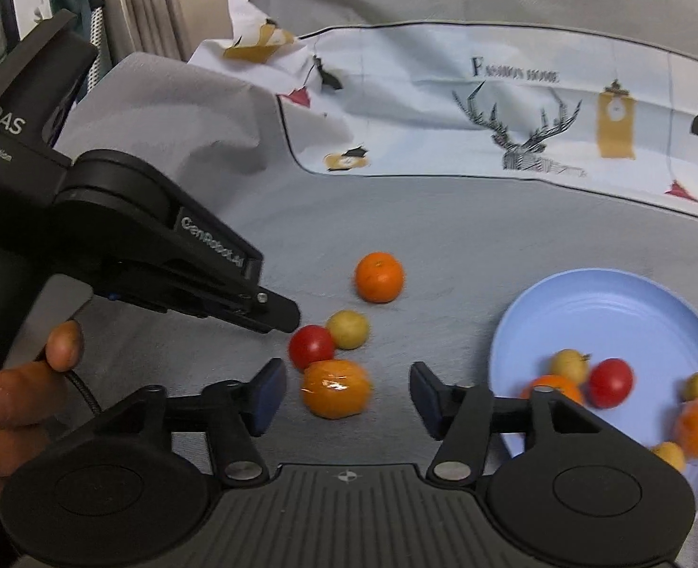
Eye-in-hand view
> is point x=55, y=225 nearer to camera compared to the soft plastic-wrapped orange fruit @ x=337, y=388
yes
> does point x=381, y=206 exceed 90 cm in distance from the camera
no
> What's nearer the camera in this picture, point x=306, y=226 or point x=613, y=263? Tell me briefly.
The nearer to the camera, of point x=306, y=226 and point x=613, y=263, is point x=613, y=263.
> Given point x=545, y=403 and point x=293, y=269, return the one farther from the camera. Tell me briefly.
Between point x=545, y=403 and point x=293, y=269, the one lying at greater depth is point x=293, y=269.
